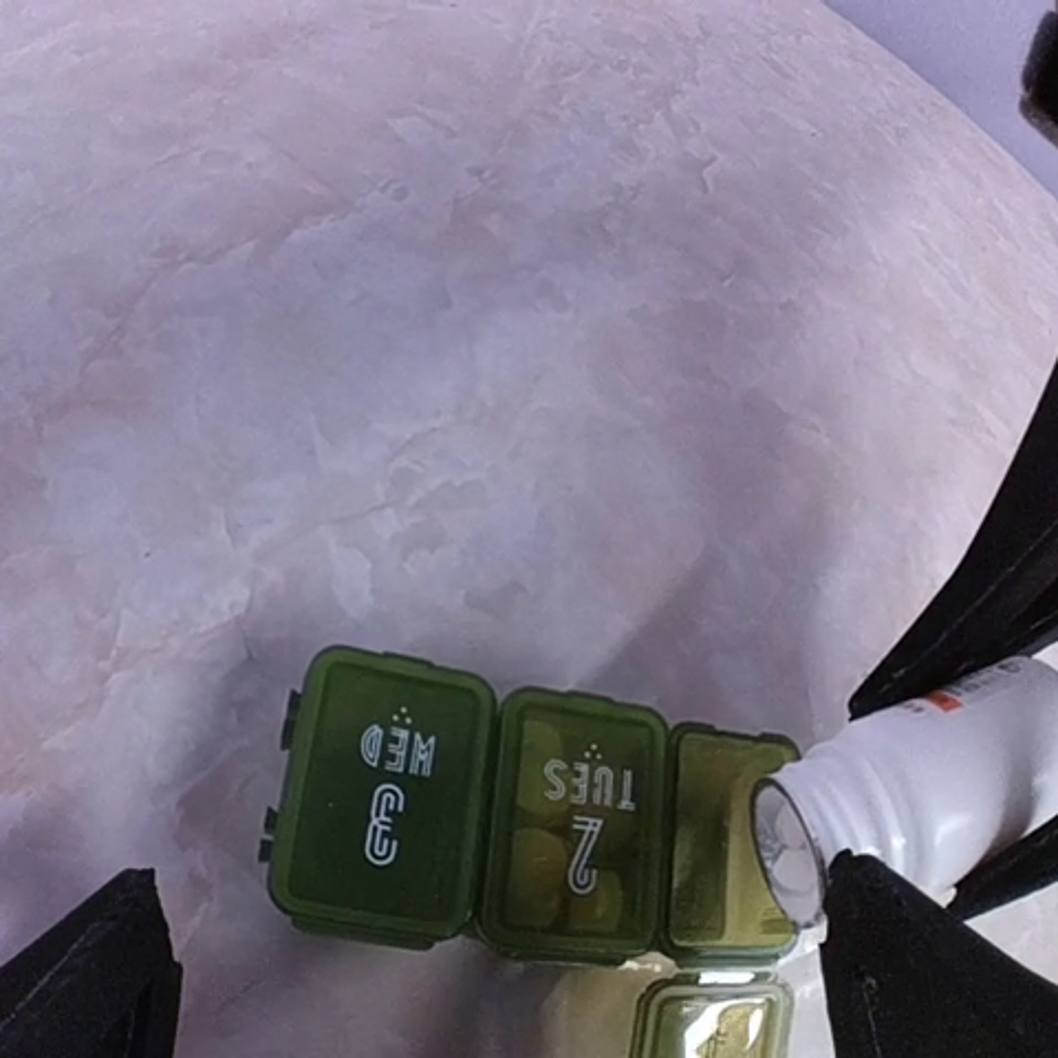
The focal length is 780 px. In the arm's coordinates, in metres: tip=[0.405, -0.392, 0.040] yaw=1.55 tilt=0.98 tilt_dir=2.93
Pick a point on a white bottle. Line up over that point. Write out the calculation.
White bottle: pixel (937, 781)
Spot straight below the gripper: (485, 915)
Error right in the image ≈ 0.061 m
Error up in the image ≈ 0.011 m
Image right, in the arm's axes = (cos(yaw), sin(yaw)) = (cos(1.55), sin(1.55)) = (0.021, 1.000)
Image up, in the arm's axes = (-sin(yaw), cos(yaw)) = (-1.000, 0.021)
Move = error right × image right + error up × image up = 0.061 × (0.021, 1.000) + 0.011 × (-1.000, 0.021) = (-0.010, 0.061) m
Target = tip + move = (0.405, -0.392) + (-0.010, 0.061) = (0.395, -0.331) m
Length of the move = √((-0.010)² + 0.061²) = 0.062 m
Lined up already (within 0.02 m)? 0.062 ≥ 0.02, so no
